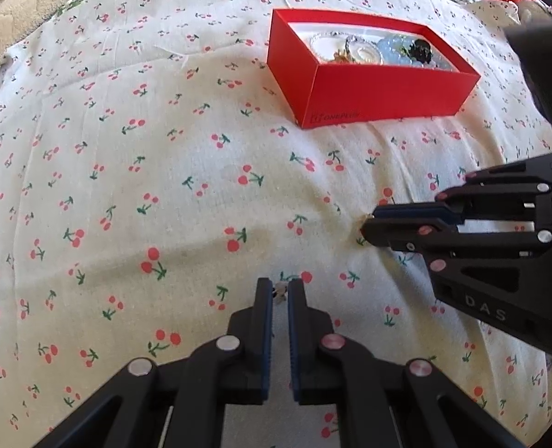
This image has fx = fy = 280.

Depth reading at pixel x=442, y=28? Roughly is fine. About 298 mm.
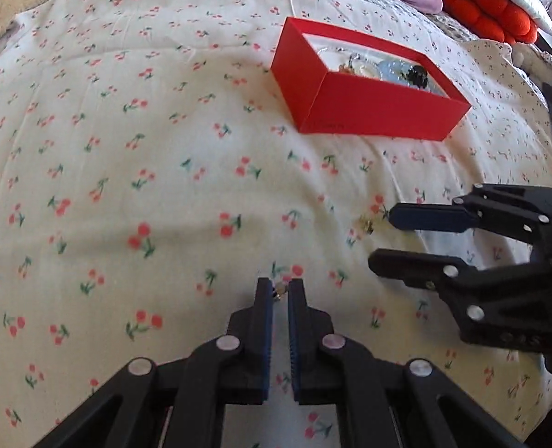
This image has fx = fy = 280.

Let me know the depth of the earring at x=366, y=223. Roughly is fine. Somewhere near 176 mm.
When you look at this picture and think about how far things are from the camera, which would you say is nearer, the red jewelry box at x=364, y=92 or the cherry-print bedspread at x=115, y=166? Closer: the cherry-print bedspread
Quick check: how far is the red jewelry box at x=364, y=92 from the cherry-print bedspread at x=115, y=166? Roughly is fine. Estimated: 171 mm.
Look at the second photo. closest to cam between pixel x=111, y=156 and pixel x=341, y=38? Pixel x=111, y=156, it seems.
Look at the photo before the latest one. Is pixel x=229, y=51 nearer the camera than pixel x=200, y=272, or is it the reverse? Pixel x=200, y=272 is closer to the camera.
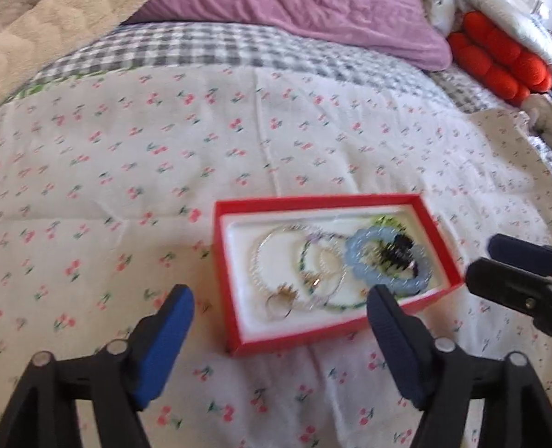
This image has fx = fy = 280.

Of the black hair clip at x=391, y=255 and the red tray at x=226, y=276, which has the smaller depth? The red tray is closest.
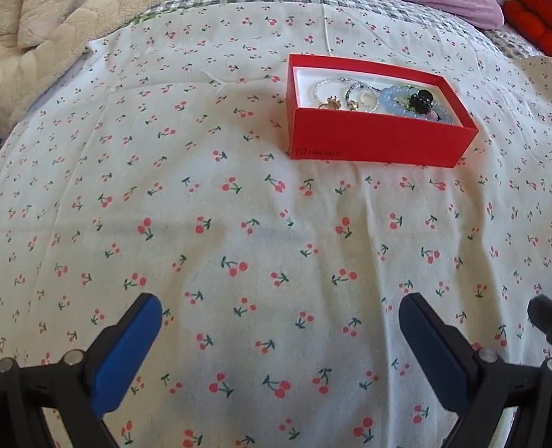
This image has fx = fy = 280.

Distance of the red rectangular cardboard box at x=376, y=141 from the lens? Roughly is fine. I'd estimate 225 mm.
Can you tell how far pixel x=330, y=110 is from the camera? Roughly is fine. About 199 mm from the camera.
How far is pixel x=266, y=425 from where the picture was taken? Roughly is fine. Its depth is about 142 mm.
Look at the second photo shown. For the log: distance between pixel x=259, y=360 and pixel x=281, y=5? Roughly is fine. 403 mm
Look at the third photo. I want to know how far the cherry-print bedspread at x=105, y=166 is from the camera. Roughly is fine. Close to 219 mm.
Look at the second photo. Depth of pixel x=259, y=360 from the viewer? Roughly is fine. 74 mm.
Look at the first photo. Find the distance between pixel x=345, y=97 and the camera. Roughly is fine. It's 176 mm away.
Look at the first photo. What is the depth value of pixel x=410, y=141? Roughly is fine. I'd say 199 mm.
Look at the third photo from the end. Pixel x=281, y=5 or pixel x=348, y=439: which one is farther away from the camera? Pixel x=281, y=5.
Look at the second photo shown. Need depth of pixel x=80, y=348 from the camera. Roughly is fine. Roughly 101 mm.
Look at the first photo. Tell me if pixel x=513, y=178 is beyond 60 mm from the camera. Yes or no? yes
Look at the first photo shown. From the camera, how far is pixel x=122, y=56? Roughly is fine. It's about 207 mm away.
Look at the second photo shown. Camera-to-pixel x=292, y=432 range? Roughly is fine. Roughly 106 mm.
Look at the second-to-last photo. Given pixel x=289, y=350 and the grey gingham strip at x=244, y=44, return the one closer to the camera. Pretty sure it's pixel x=289, y=350.
